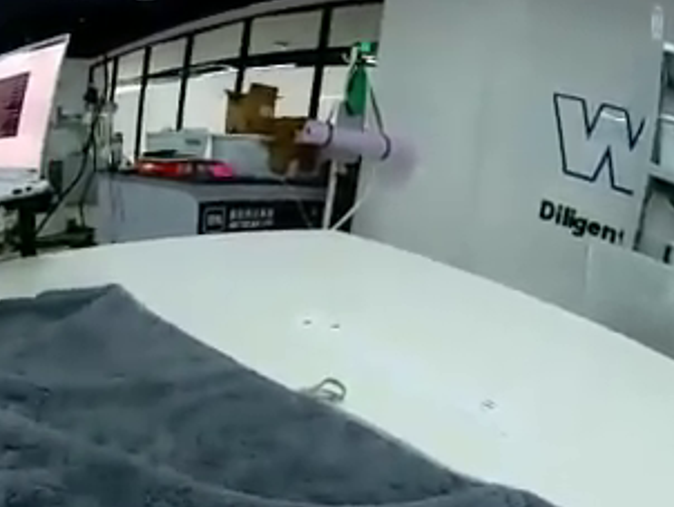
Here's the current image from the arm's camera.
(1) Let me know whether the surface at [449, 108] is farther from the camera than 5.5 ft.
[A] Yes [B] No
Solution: A
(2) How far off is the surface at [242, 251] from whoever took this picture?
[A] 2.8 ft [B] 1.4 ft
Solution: A
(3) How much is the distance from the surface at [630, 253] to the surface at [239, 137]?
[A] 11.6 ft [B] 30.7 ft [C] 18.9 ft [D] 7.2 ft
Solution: D
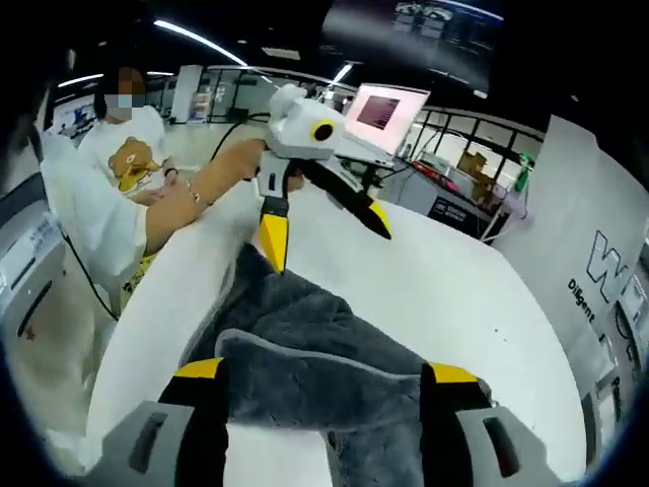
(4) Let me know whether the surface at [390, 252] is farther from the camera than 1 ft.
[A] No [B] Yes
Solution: B
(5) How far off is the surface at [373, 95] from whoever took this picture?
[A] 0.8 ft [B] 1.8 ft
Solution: B
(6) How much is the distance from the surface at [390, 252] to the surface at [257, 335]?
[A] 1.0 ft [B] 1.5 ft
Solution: A
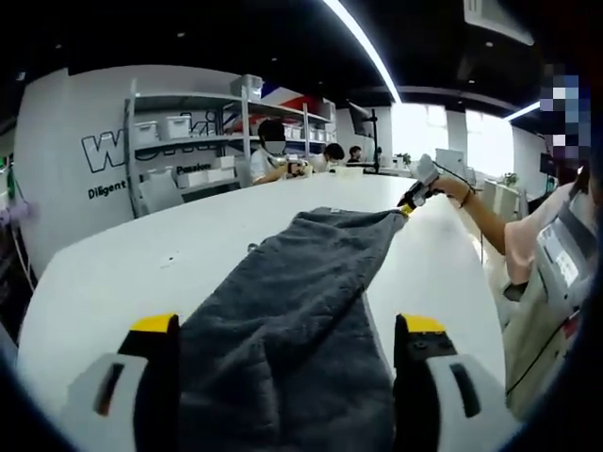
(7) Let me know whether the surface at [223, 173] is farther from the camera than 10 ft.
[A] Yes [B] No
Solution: B
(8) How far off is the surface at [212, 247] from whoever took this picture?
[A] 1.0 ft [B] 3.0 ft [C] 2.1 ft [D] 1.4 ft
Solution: D
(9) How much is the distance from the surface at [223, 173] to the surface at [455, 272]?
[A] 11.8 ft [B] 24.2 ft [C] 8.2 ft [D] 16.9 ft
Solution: C
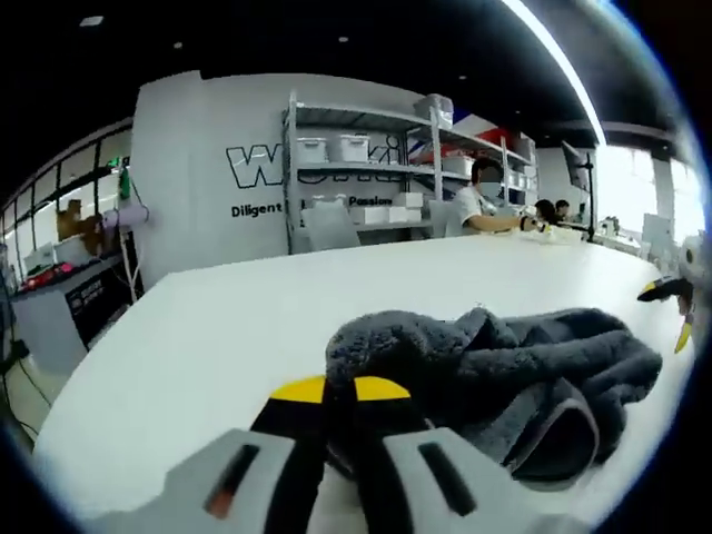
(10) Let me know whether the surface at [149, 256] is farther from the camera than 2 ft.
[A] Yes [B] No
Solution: A
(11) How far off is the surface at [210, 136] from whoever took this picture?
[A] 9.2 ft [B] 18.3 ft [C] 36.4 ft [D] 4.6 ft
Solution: D
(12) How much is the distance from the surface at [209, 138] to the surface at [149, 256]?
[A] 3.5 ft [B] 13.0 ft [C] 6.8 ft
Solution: A
